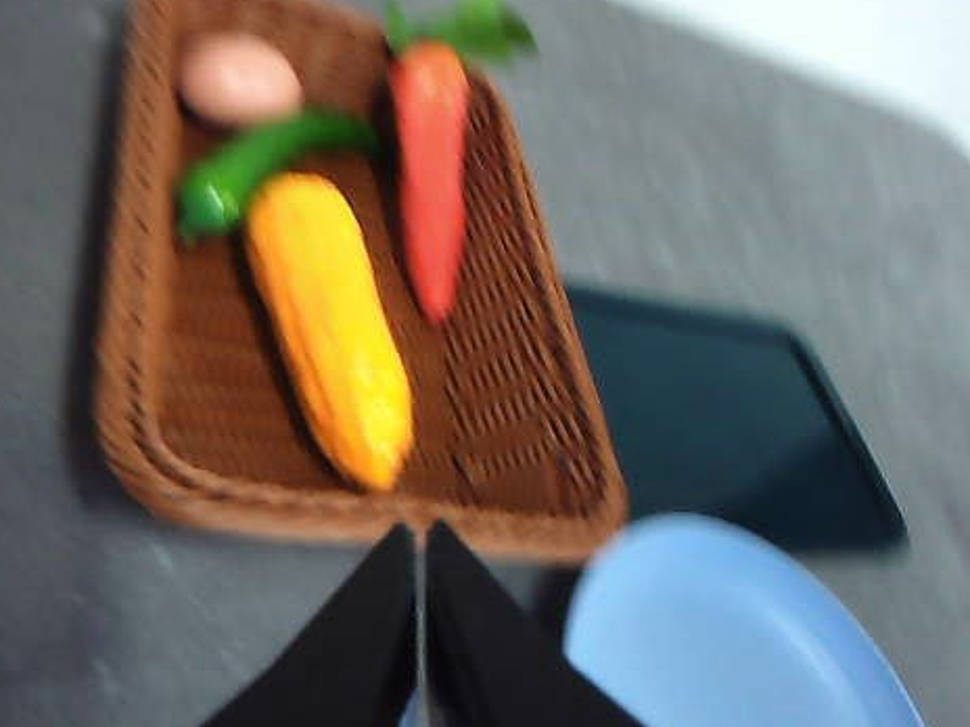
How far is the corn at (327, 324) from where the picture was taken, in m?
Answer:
Estimated at 0.352 m.
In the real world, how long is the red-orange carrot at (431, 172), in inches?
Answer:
Somewhere around 5.4 in.
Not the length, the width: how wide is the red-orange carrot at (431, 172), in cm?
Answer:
3.3 cm or so.
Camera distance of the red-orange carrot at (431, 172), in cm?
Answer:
The camera is 45.3 cm from the red-orange carrot at (431, 172).
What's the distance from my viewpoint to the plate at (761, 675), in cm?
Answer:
I'd say 42.7 cm.
